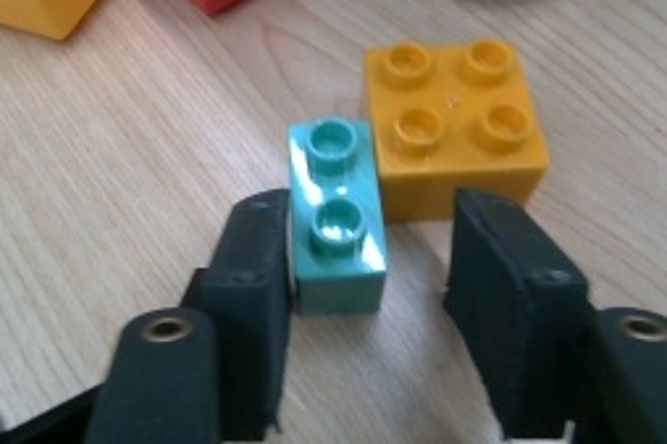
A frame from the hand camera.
Operator: depth of the teal brick seen at (340, 245)
No need to be exact. Write numbers in words.
Robot: eighty-three millimetres
Operator: Judging from the image, how far is the teal brick seen at (340, 245) from the studs-up orange brick seen at (450, 109)? No need to be exact. Write numbers in words.
Robot: forty-five millimetres
Operator: How wide is the teal brick seen at (340, 245) where the fingers would close on it? No need to be exact. Write numbers in words.
Robot: fourteen millimetres
